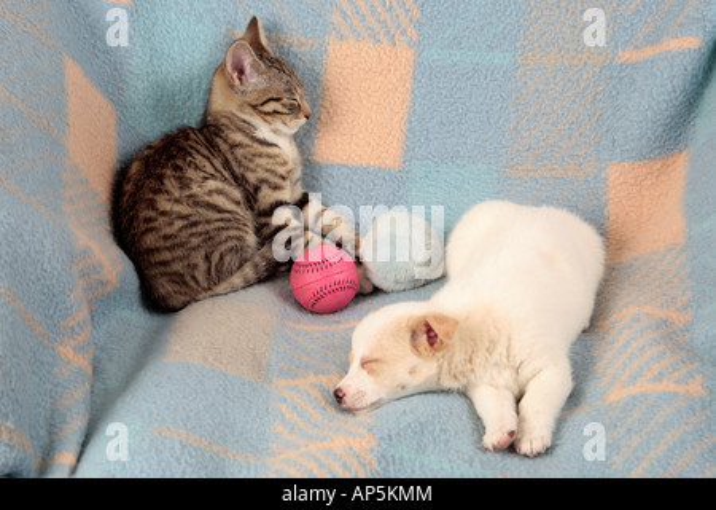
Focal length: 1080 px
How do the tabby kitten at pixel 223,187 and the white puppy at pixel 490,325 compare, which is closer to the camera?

the white puppy

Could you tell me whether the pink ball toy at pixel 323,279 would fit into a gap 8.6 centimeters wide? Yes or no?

yes

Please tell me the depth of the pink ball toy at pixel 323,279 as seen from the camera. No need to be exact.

around 100 centimeters

